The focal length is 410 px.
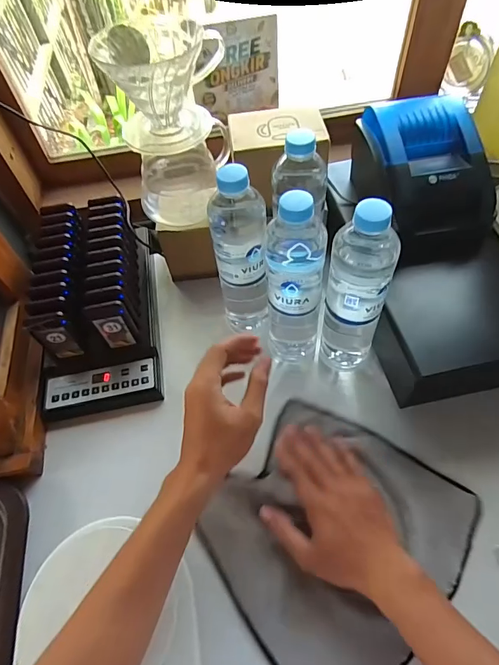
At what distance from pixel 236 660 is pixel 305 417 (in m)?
0.24

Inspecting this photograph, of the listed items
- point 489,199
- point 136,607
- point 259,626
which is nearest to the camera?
point 136,607

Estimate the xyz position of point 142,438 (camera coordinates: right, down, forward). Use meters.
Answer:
(-0.130, 0.130, 0.496)

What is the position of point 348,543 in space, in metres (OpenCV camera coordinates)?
(0.092, 0.196, 0.379)

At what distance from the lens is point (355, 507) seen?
39.8 centimetres

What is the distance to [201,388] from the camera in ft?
1.18

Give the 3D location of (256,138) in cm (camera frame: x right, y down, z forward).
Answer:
(0.8, -22.8, 47.8)

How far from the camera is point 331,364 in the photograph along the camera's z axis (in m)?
0.52

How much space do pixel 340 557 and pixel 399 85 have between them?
0.68 m

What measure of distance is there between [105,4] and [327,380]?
2610 mm

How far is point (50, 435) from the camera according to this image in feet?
1.64

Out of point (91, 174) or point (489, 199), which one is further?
point (91, 174)

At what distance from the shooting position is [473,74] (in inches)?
25.37

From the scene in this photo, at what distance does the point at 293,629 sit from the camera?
14.80 inches

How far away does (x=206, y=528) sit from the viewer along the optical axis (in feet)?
1.35

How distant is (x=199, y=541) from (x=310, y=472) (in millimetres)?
132

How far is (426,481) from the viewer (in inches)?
16.98

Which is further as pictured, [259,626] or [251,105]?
[251,105]

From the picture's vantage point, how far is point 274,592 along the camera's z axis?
1.285 feet

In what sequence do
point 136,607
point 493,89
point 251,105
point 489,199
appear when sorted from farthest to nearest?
point 251,105, point 493,89, point 489,199, point 136,607

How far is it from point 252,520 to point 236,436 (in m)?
0.12

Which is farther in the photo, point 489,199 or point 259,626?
point 489,199

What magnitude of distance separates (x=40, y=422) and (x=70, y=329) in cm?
11.8
